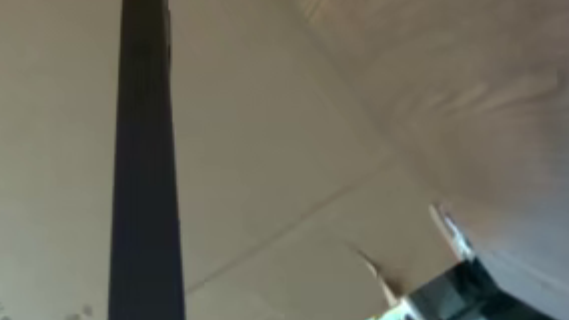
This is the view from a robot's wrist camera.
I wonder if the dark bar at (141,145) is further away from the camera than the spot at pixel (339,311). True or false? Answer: false
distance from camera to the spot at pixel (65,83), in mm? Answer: About 791 mm from the camera.
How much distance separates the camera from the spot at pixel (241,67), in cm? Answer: The camera is 82.5 cm from the spot at pixel (241,67).
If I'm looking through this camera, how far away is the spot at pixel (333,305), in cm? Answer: 86.0 cm from the camera.
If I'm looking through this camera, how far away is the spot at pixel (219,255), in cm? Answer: About 83.5 cm.
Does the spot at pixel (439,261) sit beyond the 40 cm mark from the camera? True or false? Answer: true
